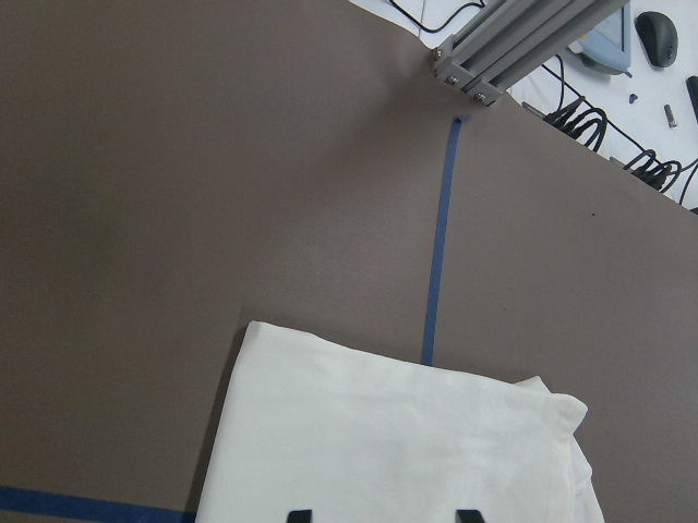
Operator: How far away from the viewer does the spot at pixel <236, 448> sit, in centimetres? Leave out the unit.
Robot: 29.2
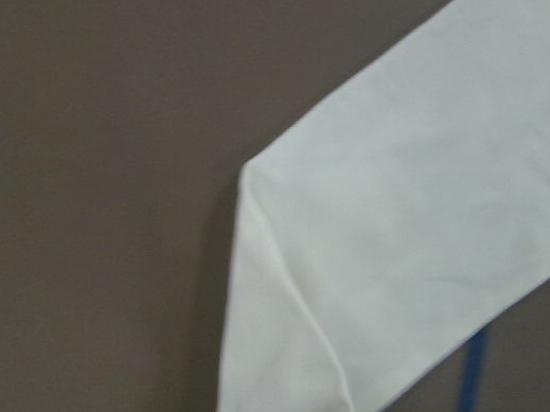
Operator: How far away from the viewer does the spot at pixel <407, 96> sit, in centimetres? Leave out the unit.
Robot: 20.7
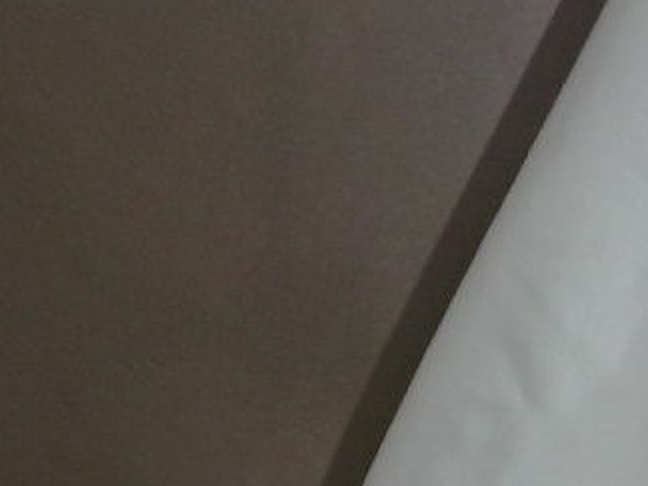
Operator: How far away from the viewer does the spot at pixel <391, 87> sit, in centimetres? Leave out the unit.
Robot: 18.1
